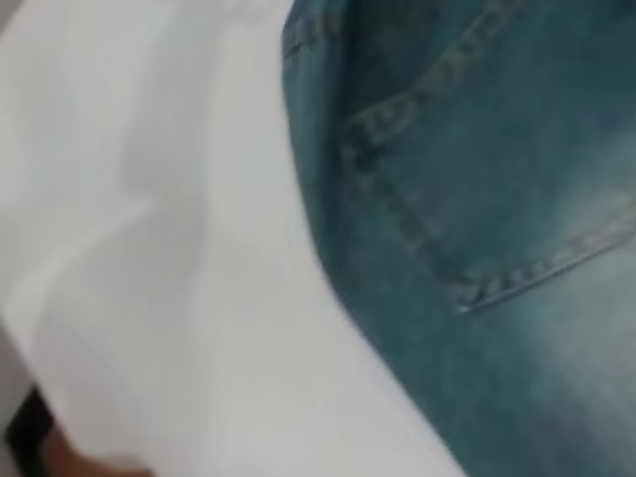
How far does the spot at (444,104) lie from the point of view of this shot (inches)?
Estimated at 19.2in.
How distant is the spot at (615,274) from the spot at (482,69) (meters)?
They're about 0.116m apart.
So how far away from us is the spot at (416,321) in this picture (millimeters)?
That's 443mm.
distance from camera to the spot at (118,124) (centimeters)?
Estimated at 68.9cm.
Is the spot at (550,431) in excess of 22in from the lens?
No
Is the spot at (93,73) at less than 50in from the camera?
Yes
